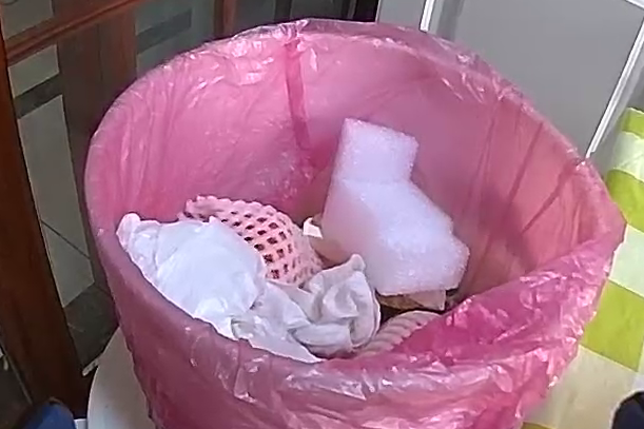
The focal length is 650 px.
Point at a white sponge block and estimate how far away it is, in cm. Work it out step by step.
Position in the image: (374, 153)
Endpoints: (338, 148), (414, 164)
Span in the image = sqrt((414 - 338)^2 + (164 - 148)^2) = 78 px
Real span ≈ 4.8 cm
Distance from the camera = focal length * real span / span in the image = 650 * 4.8 / 78 = 40.0 cm
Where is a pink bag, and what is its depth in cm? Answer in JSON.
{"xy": [245, 115], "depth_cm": 37.9}
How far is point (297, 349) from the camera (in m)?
0.299
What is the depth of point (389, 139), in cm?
38.3
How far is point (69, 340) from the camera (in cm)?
73.3
